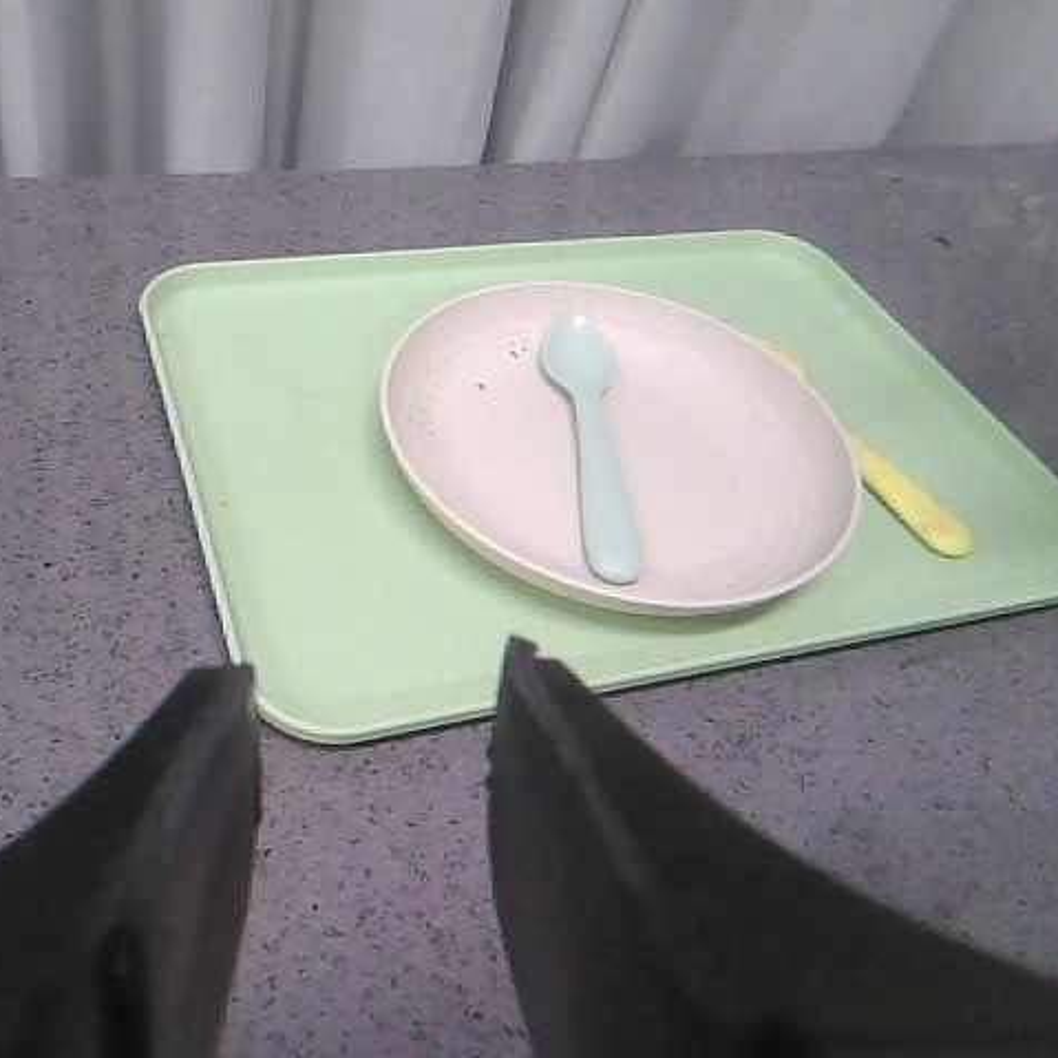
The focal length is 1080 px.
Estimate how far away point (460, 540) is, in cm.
42.8
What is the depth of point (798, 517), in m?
0.443
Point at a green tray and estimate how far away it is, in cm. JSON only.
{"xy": [369, 626], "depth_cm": 39.2}
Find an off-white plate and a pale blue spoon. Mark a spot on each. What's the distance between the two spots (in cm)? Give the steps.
Off-white plate: pixel (738, 462), depth ≈ 47.4 cm
Pale blue spoon: pixel (577, 361), depth ≈ 50.1 cm
Offset across the image ≈ 8.0 cm
Depth offset = 50.1 - 47.4 = 2.7 cm
Total distance = √(offset across the image² + depth offset²) = √(8.0² + 2.7²) = 8.4 cm
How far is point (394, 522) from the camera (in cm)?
43.0
